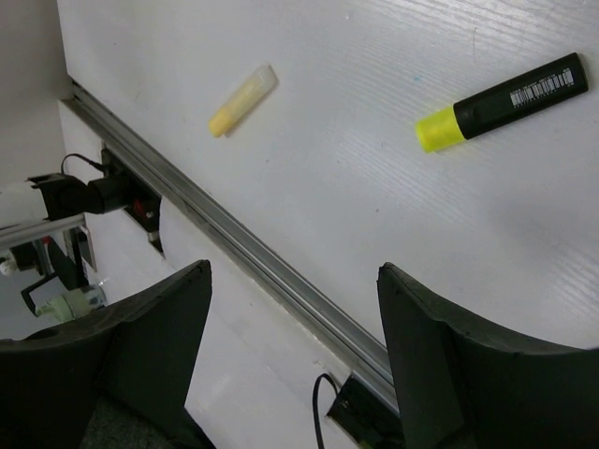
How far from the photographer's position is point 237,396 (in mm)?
684

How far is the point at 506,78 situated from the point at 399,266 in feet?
0.588

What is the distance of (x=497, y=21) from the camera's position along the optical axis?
233 millimetres

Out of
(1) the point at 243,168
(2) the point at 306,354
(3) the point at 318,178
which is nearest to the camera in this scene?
(3) the point at 318,178

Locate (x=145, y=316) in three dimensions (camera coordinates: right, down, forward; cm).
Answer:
(-4.0, 2.4, 9.1)

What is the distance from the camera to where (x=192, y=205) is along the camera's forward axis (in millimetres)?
576

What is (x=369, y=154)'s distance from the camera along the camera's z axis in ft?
1.077

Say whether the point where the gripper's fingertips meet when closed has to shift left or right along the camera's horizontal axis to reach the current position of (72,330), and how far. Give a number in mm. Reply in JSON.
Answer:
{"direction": "left", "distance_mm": 44}

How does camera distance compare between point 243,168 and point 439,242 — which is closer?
point 439,242

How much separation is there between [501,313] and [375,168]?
15.9 centimetres

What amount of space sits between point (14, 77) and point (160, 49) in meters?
0.429

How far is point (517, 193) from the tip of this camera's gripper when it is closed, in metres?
0.194

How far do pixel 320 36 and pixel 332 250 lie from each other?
0.209 meters

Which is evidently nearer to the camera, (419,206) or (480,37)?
(480,37)

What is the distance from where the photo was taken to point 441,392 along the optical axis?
0.077 m

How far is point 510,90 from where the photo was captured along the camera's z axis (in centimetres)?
23.0

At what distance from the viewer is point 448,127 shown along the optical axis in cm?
26.0

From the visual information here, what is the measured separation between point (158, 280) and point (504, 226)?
2.191 feet

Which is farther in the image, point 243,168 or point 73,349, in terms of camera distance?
point 243,168

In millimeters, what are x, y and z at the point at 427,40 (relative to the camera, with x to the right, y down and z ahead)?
(87, -132, 265)

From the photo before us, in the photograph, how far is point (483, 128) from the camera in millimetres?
248

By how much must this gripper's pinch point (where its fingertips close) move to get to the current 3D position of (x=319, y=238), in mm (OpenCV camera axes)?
(19, 0, 257)

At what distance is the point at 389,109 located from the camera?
302 mm

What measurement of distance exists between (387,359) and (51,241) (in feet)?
4.884

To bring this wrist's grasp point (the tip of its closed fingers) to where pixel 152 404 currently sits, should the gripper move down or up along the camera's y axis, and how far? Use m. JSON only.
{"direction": "down", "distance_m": 0.028}

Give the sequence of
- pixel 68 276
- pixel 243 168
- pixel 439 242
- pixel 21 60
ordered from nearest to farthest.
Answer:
pixel 439 242
pixel 243 168
pixel 21 60
pixel 68 276

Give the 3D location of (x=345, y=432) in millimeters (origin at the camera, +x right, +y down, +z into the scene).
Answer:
(50, 277, 479)
